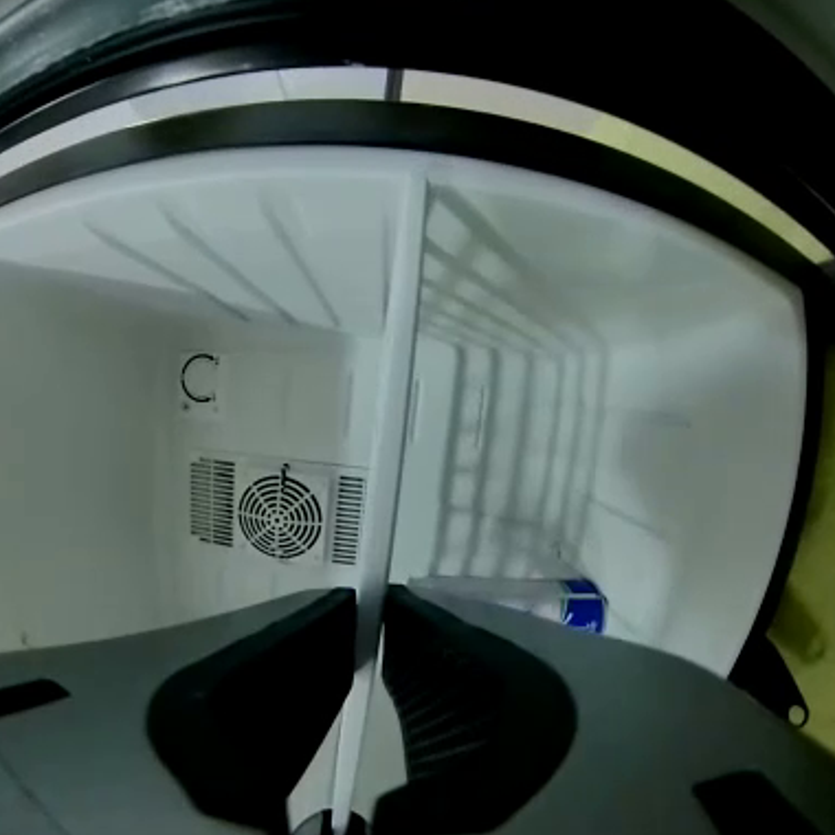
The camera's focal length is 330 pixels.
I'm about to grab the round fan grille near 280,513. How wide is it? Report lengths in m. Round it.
0.08m
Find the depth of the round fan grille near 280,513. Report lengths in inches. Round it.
12in
